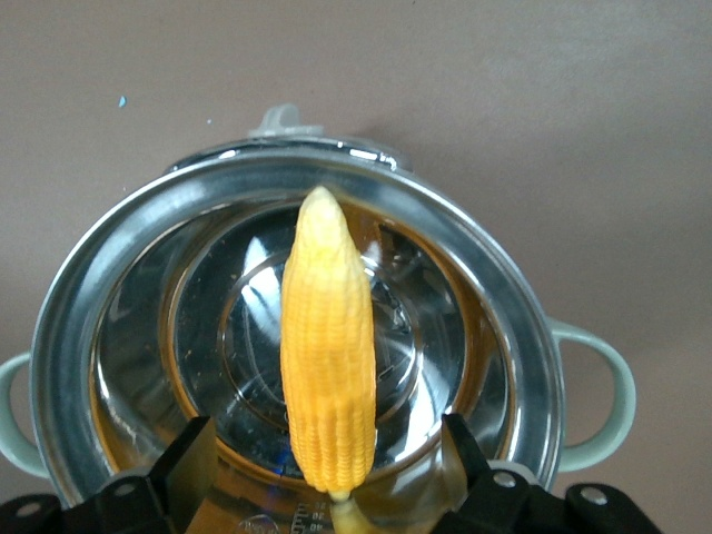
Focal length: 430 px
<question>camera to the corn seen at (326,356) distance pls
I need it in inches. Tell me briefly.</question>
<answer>Estimated at 7.0 inches.</answer>
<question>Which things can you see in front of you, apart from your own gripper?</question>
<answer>An ear of corn, a metal pot with pale green handles, a lid partly behind the pot, and a plain brownish surface</answer>
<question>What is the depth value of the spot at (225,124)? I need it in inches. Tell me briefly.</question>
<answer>Depth: 11.5 inches.</answer>
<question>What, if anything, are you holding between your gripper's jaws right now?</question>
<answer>Nothing, the jaws are open</answer>
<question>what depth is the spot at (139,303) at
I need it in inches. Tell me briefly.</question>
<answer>About 8.0 inches.</answer>
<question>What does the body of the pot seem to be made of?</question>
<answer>Shiny metal, likely stainless steel</answer>
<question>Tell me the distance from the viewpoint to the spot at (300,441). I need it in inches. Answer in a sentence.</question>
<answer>The spot at (300,441) sits about 7.8 inches away.</answer>
